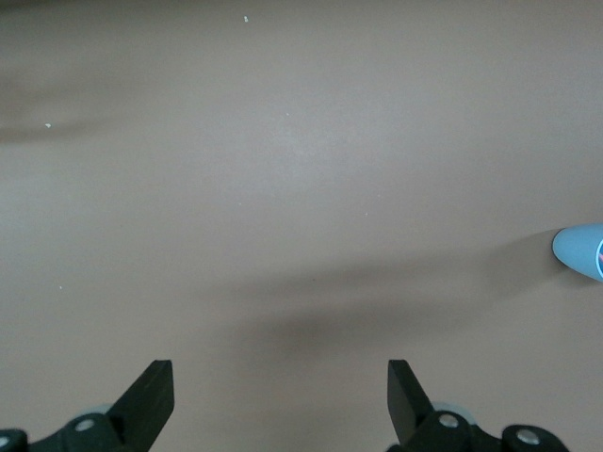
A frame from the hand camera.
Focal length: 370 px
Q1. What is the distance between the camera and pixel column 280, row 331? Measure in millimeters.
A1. 559 mm

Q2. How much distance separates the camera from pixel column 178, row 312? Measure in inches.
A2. 22.2 in

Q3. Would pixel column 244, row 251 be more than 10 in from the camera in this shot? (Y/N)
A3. Y

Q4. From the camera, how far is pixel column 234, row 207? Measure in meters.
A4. 0.540 m

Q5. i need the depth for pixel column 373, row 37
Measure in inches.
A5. 19.8 in

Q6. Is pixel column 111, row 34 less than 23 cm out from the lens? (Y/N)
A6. N

